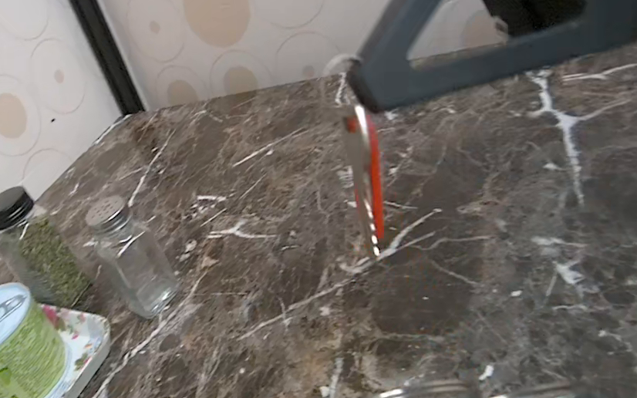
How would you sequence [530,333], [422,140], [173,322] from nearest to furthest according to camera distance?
[530,333]
[173,322]
[422,140]

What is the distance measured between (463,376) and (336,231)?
0.16 meters

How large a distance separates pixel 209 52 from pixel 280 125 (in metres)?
0.25

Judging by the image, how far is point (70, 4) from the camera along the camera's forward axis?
2.501 ft

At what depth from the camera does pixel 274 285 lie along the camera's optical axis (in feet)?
1.28

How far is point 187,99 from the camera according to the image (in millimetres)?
837

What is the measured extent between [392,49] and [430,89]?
1.7 cm

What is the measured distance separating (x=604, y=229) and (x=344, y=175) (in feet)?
0.64

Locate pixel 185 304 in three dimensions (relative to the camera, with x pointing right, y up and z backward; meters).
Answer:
(-0.108, -0.079, -0.396)

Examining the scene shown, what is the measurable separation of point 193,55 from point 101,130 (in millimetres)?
190

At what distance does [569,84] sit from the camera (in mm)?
500

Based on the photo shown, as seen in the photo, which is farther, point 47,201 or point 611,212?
point 47,201

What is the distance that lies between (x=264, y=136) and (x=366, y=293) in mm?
278

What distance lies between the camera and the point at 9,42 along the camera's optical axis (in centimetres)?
66.0

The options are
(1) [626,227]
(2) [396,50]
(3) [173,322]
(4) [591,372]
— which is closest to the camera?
(2) [396,50]

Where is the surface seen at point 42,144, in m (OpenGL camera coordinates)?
(-0.407, 0.076, -0.701)

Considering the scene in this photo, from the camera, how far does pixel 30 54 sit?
2.263ft

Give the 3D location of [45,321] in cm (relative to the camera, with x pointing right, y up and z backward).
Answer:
(-20.6, -8.6, -35.0)

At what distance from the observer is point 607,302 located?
1.036 feet

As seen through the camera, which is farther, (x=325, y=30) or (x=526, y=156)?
(x=325, y=30)

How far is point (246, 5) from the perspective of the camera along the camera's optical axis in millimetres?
726

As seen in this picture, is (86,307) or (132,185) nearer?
(86,307)

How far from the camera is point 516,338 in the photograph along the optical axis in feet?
1.01
